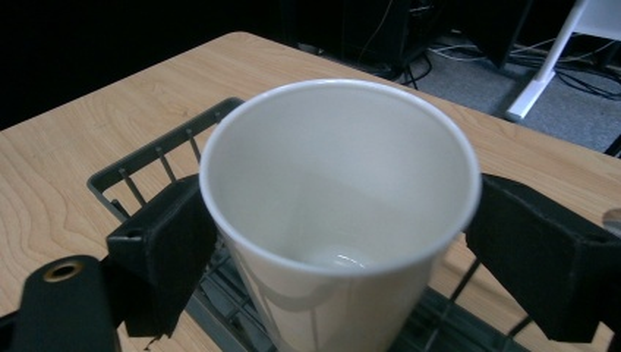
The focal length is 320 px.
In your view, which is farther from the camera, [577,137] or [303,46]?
[303,46]

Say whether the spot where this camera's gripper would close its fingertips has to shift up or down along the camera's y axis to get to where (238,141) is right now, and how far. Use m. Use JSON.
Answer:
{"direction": "up", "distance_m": 0.018}

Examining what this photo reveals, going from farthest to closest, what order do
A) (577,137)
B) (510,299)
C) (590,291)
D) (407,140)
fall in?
(577,137), (510,299), (407,140), (590,291)

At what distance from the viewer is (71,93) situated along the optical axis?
2.851 feet

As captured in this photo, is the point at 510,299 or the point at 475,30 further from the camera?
the point at 475,30

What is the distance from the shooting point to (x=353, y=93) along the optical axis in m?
0.113

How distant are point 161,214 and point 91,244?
0.229m

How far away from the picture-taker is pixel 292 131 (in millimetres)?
118

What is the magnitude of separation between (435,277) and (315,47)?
4.800 feet

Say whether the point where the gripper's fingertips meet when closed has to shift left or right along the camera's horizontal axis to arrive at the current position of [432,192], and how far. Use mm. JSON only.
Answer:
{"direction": "right", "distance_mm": 26}

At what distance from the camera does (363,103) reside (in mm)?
114

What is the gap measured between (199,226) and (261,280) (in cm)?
2.4

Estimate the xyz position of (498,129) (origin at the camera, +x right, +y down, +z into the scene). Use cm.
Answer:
(19.5, -4.7, 32.6)

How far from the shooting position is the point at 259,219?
0.123 metres

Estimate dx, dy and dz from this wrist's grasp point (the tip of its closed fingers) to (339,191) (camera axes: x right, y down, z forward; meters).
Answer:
(0.003, 0.000, 0.023)

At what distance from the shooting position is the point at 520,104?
4.422 ft

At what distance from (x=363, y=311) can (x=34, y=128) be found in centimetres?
44.3

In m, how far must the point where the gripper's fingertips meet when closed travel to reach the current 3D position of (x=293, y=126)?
0.029

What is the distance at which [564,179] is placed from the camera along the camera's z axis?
27.4 cm

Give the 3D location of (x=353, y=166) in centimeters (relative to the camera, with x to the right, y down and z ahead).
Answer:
(1.7, -0.4, 12.8)

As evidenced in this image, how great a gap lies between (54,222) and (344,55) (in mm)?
1373

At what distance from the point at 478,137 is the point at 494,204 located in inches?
10.56

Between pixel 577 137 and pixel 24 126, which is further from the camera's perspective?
pixel 577 137

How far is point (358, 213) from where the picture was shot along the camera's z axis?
0.129 m

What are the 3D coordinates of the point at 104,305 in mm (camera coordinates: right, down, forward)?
(-33, 21, 51)

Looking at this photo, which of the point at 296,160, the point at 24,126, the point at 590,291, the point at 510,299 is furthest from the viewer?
the point at 24,126

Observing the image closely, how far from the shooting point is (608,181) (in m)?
0.271
